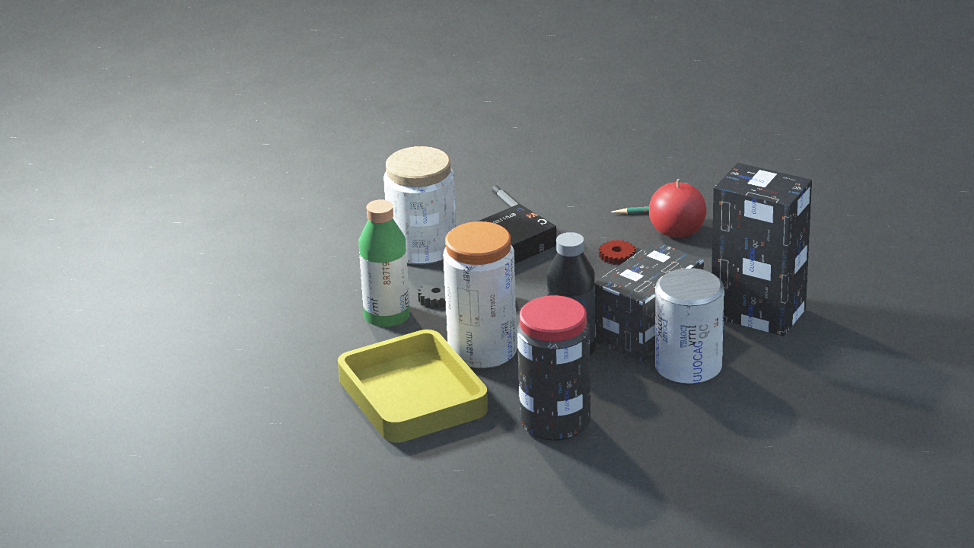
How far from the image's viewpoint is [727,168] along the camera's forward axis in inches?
114.05

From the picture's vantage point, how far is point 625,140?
2970 millimetres

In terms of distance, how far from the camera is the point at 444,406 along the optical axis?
7.941ft

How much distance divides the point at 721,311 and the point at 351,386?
41.3cm

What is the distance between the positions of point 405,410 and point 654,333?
296 millimetres

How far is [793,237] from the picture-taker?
250.8 cm

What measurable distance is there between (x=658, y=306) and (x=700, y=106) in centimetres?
65.2

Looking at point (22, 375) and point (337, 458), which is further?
point (22, 375)

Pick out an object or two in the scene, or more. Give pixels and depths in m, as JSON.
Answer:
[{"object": "gear", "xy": [616, 251], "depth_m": 2.730}]

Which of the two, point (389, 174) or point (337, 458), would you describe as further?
point (389, 174)

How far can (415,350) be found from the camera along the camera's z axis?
255.1cm

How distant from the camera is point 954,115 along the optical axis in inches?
118.07

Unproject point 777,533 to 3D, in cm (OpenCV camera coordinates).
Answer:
(29.0, 26.0, 226.0)

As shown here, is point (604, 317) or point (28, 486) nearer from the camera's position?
point (28, 486)

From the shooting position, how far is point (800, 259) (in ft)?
8.366

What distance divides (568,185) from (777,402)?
53.4cm

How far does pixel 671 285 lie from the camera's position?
8.055 ft

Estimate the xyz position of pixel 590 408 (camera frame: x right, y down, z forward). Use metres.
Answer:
(0.110, 0.144, 2.418)
